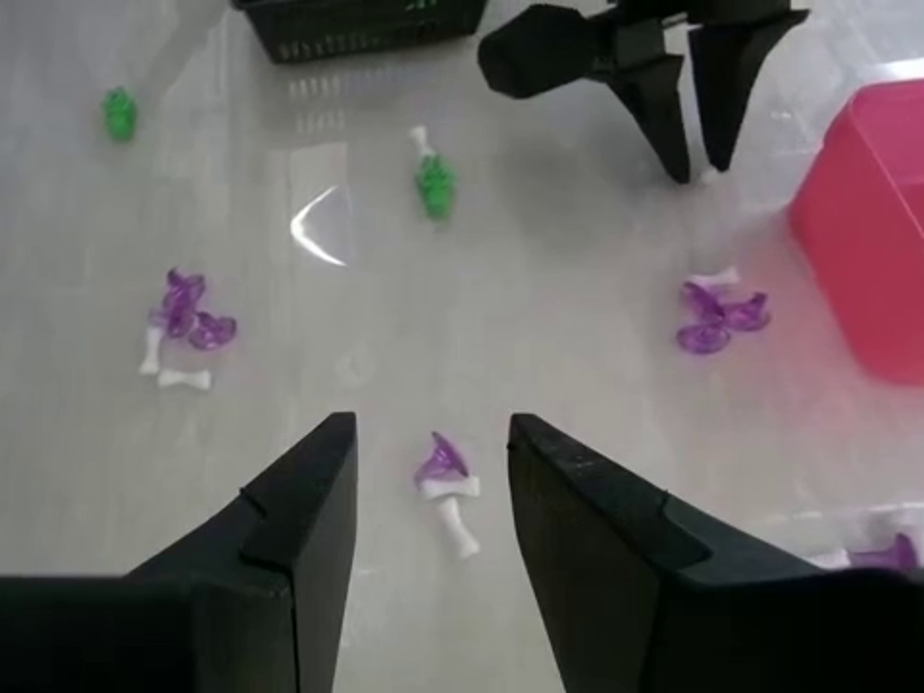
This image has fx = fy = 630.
Should a centred tool travel away from or towards the left side of the frame to grab the pink bin located at <898, 210>? -> away from
Suppose you stand behind the camera facing the same way. Which shoulder, left or right, is the pink bin located at <898, 210> closer to? -> right
